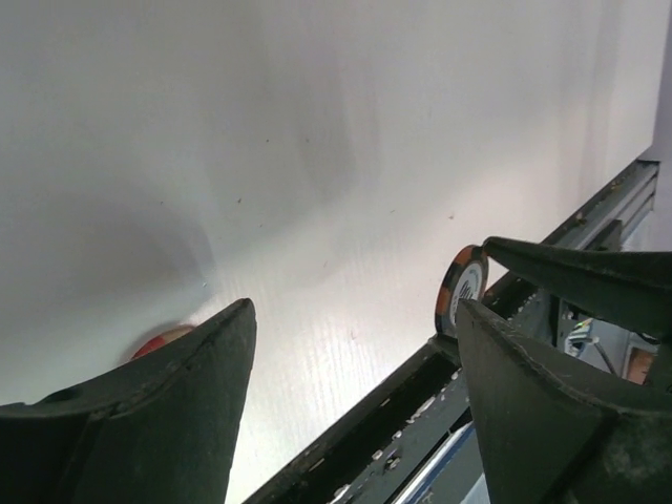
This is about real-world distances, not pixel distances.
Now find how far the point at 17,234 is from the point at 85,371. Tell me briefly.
approx 1.7 in
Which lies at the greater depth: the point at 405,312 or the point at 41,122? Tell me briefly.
The point at 405,312 lies farther out.
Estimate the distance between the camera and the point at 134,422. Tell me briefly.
About 2.8 in.
